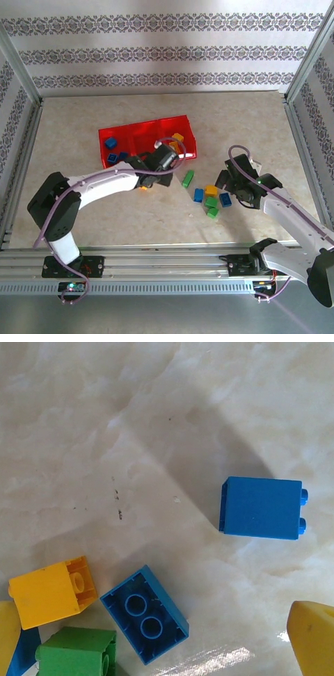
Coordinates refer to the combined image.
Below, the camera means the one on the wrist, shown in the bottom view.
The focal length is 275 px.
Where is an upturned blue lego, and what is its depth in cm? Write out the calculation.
Location: (144, 614)
Edge pixels: (124, 581), (170, 648)
Size in pixels = sqrt((170 - 124)^2 + (648 - 581)^2) = 81 px
Physical size: about 4.8 cm
Distance = focal length * physical size / size in pixels = 275 * 4.8 / 81 = 16.3 cm
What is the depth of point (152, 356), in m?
0.190
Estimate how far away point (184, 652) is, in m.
0.179
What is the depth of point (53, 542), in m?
0.195
